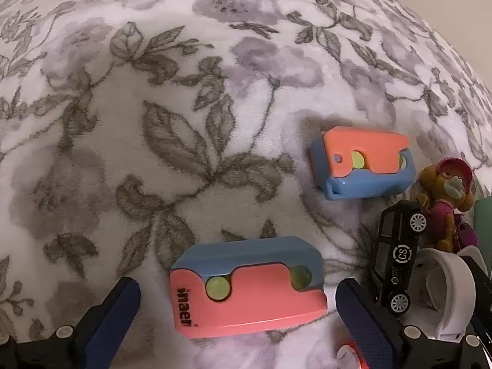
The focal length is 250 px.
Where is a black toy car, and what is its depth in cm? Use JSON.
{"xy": [397, 252], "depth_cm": 10.9}
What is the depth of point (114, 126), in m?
0.123
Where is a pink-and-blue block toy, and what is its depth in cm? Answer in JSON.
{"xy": [247, 287], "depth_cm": 10.0}
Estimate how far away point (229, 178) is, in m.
0.127
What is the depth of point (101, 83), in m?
0.127
